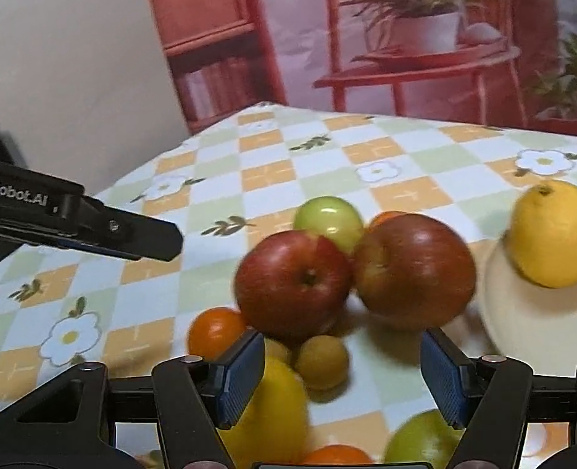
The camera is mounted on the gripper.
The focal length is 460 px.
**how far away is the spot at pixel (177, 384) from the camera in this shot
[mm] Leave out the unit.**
88

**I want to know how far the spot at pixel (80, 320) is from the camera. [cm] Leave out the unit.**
33.0

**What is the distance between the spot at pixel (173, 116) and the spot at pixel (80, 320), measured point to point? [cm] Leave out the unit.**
96.8

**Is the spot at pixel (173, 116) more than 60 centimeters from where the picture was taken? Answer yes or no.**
Yes.

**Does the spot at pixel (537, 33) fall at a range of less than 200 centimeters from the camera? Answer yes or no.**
Yes.

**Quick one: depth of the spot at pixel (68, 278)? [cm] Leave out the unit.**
38.7

